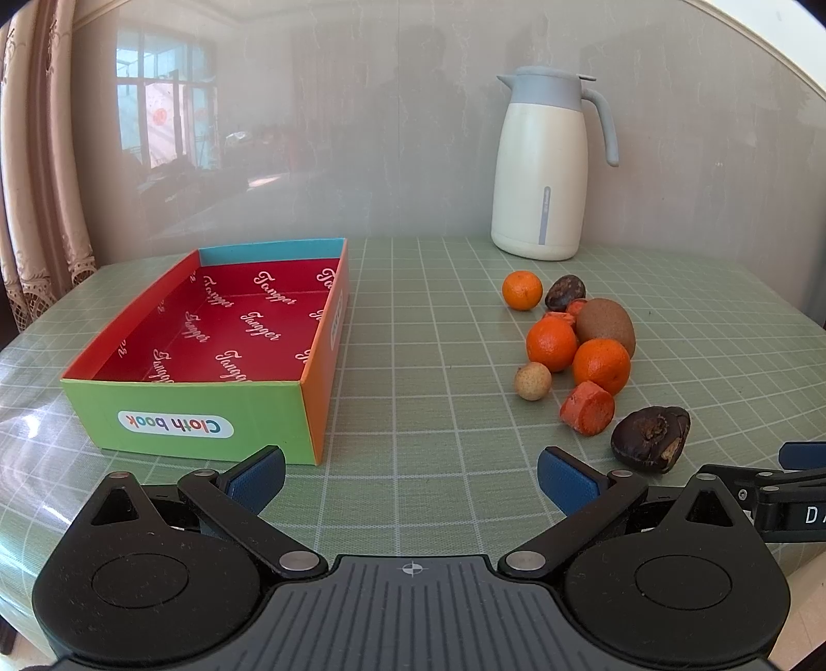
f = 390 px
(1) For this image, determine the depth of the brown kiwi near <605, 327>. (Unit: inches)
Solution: Around 10.4 inches.
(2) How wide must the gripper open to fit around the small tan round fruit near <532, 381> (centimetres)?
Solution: 2.6 centimetres wide.
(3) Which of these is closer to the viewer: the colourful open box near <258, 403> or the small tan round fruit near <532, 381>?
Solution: It's the colourful open box.
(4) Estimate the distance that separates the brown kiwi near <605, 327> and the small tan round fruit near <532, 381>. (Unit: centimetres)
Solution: I get 8.3 centimetres.
